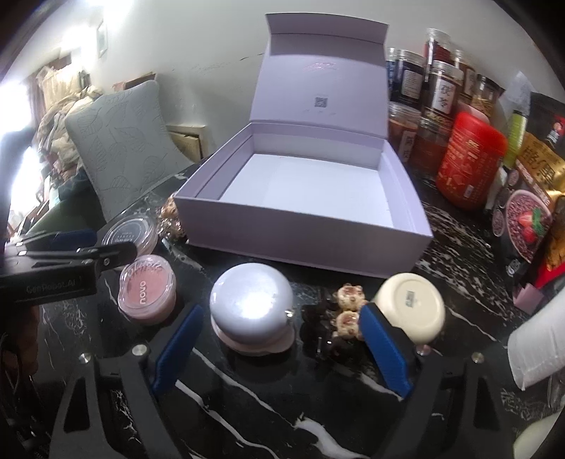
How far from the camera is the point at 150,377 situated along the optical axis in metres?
0.056

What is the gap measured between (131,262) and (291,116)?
29.7 cm

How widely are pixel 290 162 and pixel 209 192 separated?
0.150 meters

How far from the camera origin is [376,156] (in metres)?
0.304

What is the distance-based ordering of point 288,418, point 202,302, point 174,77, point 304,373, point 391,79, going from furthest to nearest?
point 174,77 > point 391,79 > point 202,302 > point 304,373 > point 288,418

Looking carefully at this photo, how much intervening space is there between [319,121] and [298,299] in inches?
10.56

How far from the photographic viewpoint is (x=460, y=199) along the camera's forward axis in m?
0.254

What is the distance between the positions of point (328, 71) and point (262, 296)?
1.205ft

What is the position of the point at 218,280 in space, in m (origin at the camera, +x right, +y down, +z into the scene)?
(-0.037, 0.021, 0.124)

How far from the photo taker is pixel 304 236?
168 mm

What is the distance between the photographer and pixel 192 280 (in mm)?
182

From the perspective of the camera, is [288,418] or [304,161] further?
[304,161]

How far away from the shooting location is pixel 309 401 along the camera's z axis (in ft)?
0.384

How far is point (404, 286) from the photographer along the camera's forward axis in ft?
0.405

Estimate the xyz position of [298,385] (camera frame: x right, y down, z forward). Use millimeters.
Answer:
(12, 96, 126)

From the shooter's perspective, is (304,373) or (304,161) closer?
(304,373)

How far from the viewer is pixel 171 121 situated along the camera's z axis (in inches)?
33.93

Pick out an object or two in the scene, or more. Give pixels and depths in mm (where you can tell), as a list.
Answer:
- cream round jar [411,307]: 113 mm
- open lilac box [304,230]: 164 mm
- red canister [466,162]
- white domed jar [253,311]: 109 mm
- dark snack bag [533,198]
